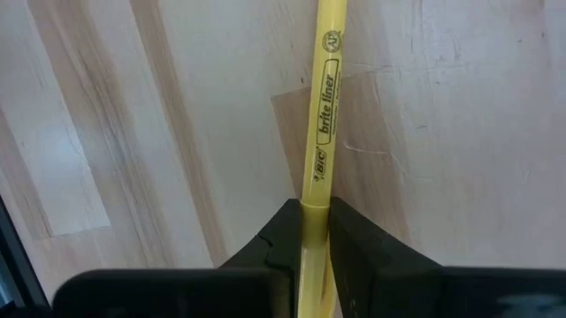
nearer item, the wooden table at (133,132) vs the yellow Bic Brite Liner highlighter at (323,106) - the yellow Bic Brite Liner highlighter
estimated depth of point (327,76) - 97 millimeters
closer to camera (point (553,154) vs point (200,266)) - point (553,154)
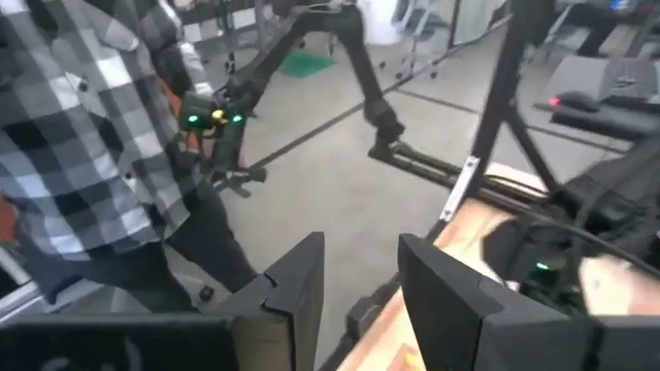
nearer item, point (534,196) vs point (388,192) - point (534,196)
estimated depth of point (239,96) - 642 millimeters
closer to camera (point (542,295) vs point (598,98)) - point (542,295)
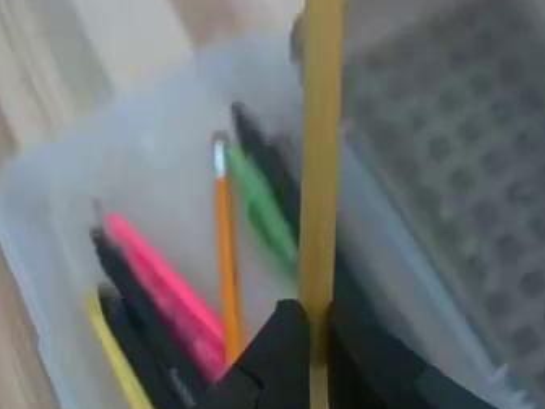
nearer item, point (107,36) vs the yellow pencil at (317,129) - the yellow pencil at (317,129)
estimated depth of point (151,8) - 274 millimeters
